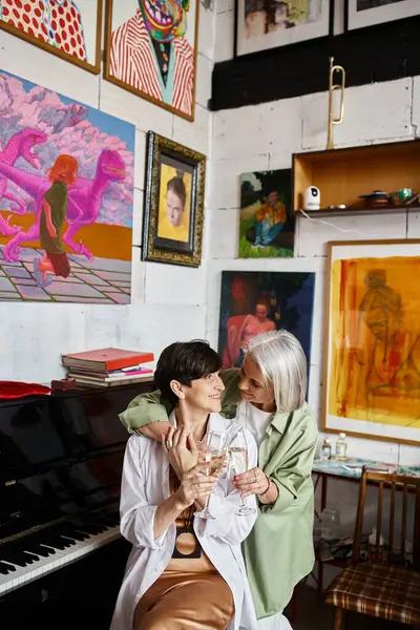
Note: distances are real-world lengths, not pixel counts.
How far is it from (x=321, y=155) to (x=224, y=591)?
2486 mm

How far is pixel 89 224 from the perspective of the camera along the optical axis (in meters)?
3.06

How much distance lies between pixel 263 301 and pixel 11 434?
2041mm

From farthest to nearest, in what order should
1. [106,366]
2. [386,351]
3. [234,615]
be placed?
[386,351]
[106,366]
[234,615]

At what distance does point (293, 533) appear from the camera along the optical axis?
2.23m

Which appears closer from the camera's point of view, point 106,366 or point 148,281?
point 106,366

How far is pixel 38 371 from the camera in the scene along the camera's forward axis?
9.30 ft

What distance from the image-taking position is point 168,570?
203 cm

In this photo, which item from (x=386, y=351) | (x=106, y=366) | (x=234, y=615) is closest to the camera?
(x=234, y=615)

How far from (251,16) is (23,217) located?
7.45 ft

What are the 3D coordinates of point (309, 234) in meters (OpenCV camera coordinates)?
(0.62, -0.51, 3.69)

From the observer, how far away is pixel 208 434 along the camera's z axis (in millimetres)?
2035

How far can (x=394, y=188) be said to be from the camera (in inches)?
134

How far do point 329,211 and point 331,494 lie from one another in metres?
1.73

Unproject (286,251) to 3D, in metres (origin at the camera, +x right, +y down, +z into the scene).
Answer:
(0.49, -0.41, 3.76)

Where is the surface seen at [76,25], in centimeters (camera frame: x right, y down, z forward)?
(-67, -145, 295)

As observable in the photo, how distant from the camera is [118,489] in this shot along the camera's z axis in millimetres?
2637

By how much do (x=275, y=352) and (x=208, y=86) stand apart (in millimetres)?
2585

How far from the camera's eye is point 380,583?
8.84 ft

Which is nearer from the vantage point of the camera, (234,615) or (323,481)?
(234,615)

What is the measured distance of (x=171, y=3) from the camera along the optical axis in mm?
3652

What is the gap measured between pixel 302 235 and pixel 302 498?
1925 millimetres

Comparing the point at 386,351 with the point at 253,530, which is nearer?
the point at 253,530
